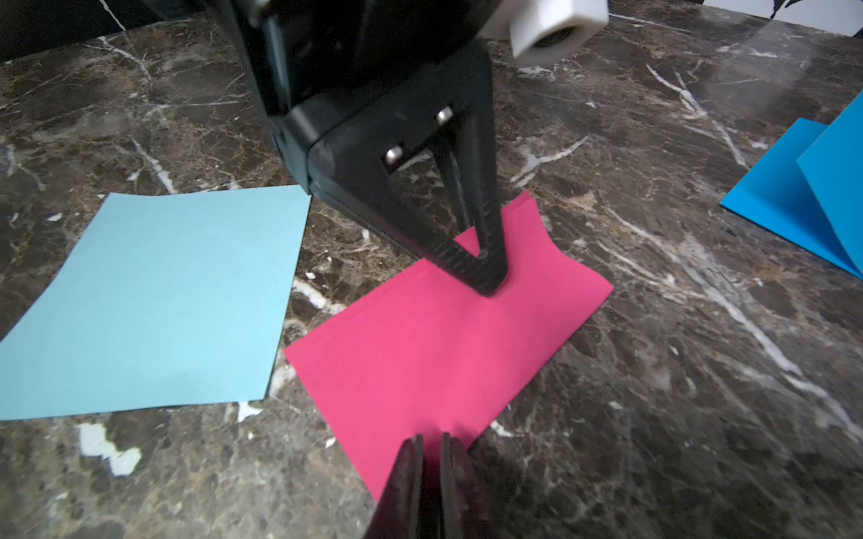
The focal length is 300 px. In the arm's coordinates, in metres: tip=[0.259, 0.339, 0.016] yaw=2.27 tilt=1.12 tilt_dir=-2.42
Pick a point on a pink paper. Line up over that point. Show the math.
Pink paper: pixel (420, 364)
Spot straight below the gripper: (430, 454)
Gap right in the picture ≈ -0.004 m
Gap up in the picture ≈ 0.027 m
Picture right, in the arm's axes = (cos(yaw), sin(yaw)) = (cos(2.27), sin(2.27)) = (-0.644, 0.765)
Picture up, in the arm's axes = (-sin(yaw), cos(yaw)) = (-0.765, -0.644)
Move = gap right * picture right + gap up * picture up = -0.004 * (-0.644, 0.765) + 0.027 * (-0.765, -0.644) = (-0.018, -0.020) m
New position = tip + move = (0.259, 0.339) + (-0.018, -0.020) = (0.241, 0.319) m
Distance to move = sqrt((-0.018)^2 + (-0.020)^2) = 0.027 m
Lined up to begin with (within 0.02 m)? 0.027 >= 0.02, so no
